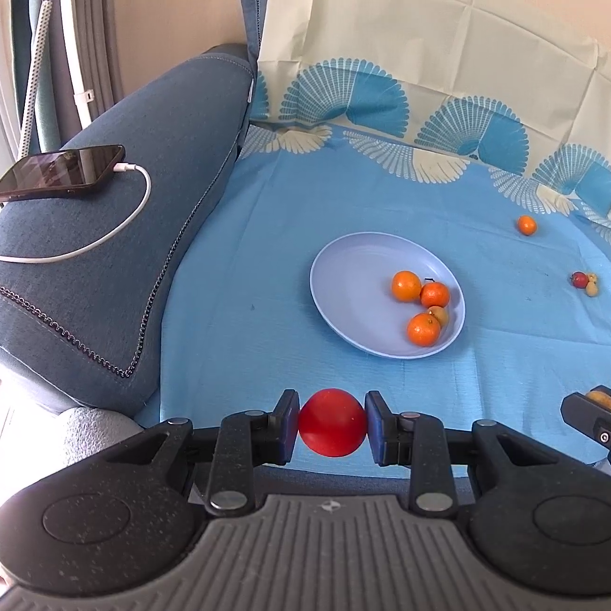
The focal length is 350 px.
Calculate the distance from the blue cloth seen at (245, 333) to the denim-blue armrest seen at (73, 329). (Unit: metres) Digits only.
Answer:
0.187
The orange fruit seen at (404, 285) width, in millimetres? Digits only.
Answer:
37
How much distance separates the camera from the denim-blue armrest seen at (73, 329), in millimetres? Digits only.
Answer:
218
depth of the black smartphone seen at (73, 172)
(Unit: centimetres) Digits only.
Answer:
24.6
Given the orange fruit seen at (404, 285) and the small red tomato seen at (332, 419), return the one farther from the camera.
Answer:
orange fruit
